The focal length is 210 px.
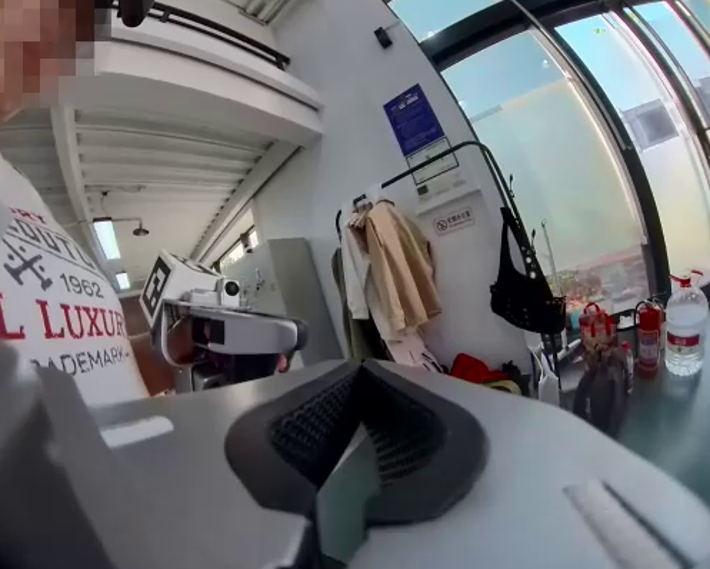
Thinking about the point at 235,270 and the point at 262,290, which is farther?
the point at 235,270

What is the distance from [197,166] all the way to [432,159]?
96.22 inches

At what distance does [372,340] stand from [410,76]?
5.941 feet

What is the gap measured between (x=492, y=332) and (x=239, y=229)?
350.5cm

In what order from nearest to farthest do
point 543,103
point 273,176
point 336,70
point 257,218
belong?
point 543,103
point 336,70
point 273,176
point 257,218

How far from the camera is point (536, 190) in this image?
110.2cm

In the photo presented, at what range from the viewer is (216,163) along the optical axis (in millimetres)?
1982

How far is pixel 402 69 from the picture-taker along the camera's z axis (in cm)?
109.0

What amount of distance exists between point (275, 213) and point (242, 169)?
0.745 m

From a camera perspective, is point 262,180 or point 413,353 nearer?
point 413,353

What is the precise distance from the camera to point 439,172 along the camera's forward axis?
115.6 centimetres

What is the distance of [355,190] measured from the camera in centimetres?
156.2

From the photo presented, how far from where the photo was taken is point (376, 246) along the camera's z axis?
1023 millimetres

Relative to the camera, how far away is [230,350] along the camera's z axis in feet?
0.565

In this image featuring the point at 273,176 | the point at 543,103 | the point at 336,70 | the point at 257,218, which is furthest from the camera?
the point at 257,218

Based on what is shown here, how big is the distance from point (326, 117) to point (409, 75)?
83.7 centimetres

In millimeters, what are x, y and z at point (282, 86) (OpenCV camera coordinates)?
(-656, -1637, 1337)

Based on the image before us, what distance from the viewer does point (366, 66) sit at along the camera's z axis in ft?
4.080

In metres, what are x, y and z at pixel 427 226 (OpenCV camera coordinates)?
(0.478, -0.376, 1.327)

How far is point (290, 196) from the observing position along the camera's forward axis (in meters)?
2.055

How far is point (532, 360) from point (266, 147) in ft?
9.608

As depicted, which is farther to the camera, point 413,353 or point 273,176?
point 273,176

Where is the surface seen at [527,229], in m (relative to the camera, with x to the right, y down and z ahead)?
(1.203, -0.355, 1.202)
